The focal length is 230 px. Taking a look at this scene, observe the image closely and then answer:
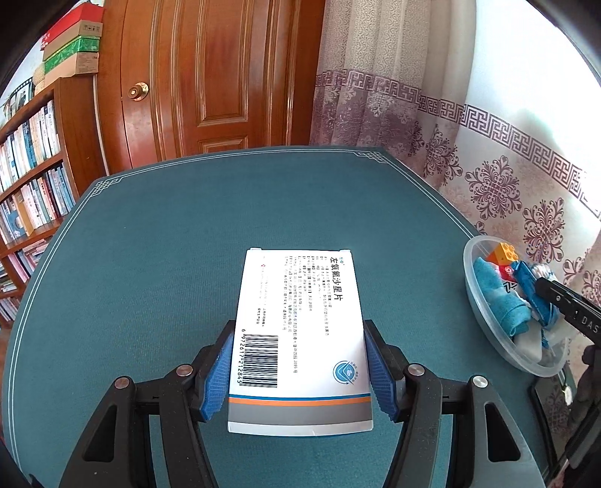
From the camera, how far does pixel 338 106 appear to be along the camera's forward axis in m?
0.469

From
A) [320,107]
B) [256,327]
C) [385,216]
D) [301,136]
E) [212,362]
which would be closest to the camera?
[212,362]

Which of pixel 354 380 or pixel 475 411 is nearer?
pixel 475 411

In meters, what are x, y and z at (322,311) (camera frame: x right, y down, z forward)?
(0.010, 0.023, 0.113)

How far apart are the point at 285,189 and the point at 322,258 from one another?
0.816 ft

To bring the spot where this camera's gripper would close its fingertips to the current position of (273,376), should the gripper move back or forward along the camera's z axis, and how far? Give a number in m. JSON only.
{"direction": "back", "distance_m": 0.038}

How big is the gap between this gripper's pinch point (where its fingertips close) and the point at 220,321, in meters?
0.092

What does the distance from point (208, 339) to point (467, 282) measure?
0.263m

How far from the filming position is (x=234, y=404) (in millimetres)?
83

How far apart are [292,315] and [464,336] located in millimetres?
197

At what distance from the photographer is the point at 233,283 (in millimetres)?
218

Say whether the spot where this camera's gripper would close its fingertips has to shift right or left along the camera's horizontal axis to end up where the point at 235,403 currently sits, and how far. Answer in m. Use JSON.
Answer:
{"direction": "left", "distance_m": 0.028}

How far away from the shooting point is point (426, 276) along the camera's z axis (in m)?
0.245

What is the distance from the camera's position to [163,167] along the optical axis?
1.319 feet

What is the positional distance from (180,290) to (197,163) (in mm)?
331

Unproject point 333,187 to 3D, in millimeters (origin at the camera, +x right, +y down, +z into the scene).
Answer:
(53, -128, 370)

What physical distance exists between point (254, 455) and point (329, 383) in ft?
0.303

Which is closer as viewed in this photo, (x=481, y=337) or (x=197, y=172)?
(x=481, y=337)

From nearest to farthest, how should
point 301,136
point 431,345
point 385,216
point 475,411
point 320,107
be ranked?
point 475,411
point 431,345
point 385,216
point 320,107
point 301,136

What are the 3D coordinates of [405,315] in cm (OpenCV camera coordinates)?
(10.1, 5.0, 20.6)

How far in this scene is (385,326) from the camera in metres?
0.197

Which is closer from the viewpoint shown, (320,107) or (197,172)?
(197,172)

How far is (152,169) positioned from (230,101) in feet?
1.500

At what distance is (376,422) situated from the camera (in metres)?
0.136

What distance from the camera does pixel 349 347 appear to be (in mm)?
102

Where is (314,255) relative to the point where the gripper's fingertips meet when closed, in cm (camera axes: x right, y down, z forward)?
(0.8, -4.0, 0.3)

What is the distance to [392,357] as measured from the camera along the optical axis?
85 millimetres
